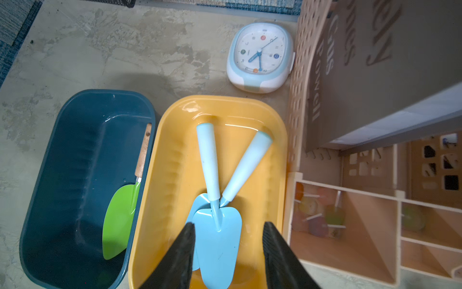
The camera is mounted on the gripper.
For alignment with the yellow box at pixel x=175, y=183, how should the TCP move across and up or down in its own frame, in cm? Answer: 8.4cm to the left; 7.9cm down
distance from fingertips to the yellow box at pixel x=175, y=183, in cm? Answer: 18.1cm
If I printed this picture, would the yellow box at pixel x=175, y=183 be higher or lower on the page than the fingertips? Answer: higher
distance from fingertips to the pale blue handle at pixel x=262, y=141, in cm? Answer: 14.3cm
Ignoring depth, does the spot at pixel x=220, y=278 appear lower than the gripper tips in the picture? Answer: yes
